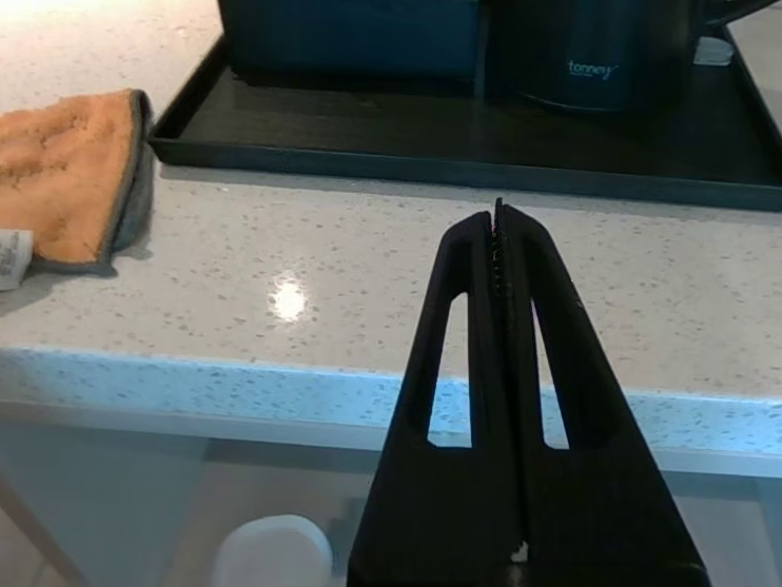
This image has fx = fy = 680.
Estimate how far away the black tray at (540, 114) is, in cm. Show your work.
Real size ≈ 35.3 cm
Endpoints: (183, 86), (779, 133)
Size in the image = √((779 - 183)² + (133 - 86)²) = 598 px
Distance from the camera = focal length × real size / size in the image = 680 × 35.3 / 598 = 40.1 cm
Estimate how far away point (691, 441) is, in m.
0.302
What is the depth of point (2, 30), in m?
0.472
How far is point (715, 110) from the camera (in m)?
0.427
